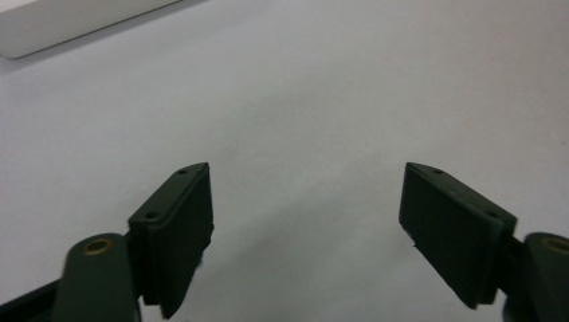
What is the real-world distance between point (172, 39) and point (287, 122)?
0.095 meters

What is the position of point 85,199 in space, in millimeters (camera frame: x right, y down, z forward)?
(-96, 18, 139)

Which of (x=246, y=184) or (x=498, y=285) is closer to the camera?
(x=498, y=285)

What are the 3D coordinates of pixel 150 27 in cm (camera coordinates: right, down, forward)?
(-8.6, -8.6, 18.6)

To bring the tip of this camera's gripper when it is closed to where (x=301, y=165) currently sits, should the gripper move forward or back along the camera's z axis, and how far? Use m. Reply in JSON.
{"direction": "forward", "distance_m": 0.029}

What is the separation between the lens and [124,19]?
18.5 centimetres

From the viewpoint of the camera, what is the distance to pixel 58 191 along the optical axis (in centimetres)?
14.2

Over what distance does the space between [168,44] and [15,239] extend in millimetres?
128

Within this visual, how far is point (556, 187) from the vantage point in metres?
0.135

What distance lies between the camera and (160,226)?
6.4cm

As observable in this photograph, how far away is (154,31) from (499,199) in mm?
214

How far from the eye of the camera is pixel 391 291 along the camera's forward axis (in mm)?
120

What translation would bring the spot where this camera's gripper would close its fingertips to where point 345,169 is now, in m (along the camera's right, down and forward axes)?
(0.020, -0.003, 0.028)

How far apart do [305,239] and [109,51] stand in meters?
0.163

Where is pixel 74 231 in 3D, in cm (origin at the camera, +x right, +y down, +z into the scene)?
(-9.7, 3.2, 13.3)

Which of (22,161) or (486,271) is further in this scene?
(22,161)

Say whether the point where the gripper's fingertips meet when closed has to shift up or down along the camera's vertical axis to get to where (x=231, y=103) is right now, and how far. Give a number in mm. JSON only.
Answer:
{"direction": "up", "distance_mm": 39}

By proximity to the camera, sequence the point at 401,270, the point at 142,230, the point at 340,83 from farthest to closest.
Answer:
1. the point at 340,83
2. the point at 401,270
3. the point at 142,230

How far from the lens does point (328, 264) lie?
0.411 ft

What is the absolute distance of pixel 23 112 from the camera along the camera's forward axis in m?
0.162

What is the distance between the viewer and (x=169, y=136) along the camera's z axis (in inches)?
5.98

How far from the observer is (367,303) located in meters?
0.119

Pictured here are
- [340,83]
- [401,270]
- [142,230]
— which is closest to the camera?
[142,230]

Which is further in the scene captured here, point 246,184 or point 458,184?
point 246,184

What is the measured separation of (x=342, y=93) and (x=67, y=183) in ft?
0.486

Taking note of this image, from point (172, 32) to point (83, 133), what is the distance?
8.1cm

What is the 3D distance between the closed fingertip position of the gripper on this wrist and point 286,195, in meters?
0.026
